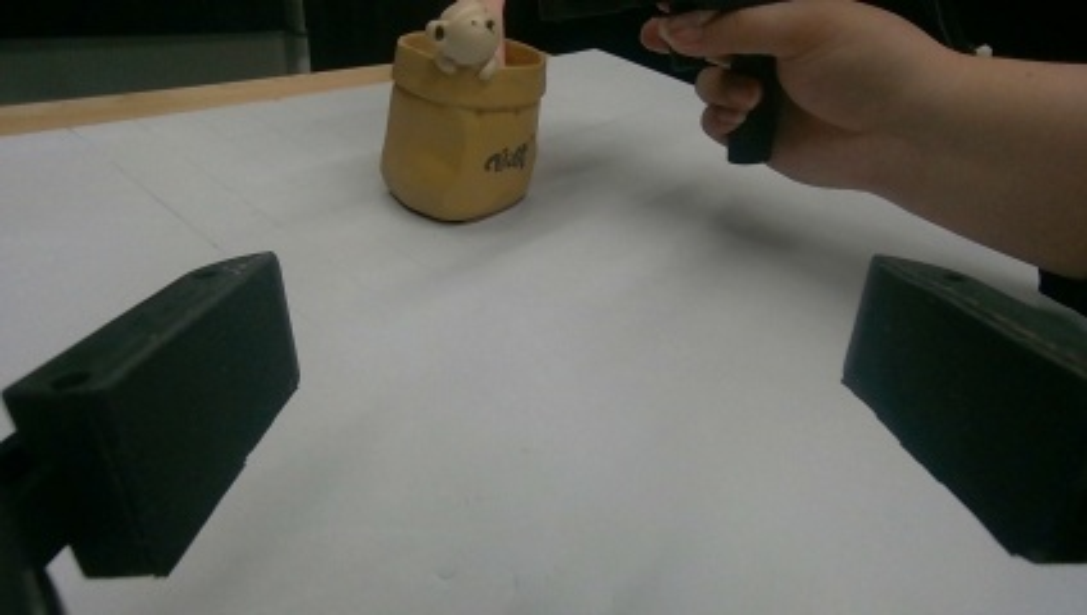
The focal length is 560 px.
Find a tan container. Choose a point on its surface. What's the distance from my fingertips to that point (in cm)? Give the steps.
Where the fingertips would meet: at (568, 283), depth ~ 10.8 cm
Tan container: at (457, 155), depth ~ 26.7 cm
Ahead = object depth - fingertip depth = 26.7 - 10.8 = 15.9 cm
Right of the fingertips ~ -4.6 cm
Down from the fingertips ~ -6.9 cm
Straight-line distance = sqrt(ahead**2 + right**2 + down**2) = sqrt(15.9**2 + (-4.6)**2 + (-6.9)**2) = 17.9 cm
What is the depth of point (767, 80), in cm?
27.9
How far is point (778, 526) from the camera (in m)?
0.173
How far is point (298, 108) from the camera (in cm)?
37.7
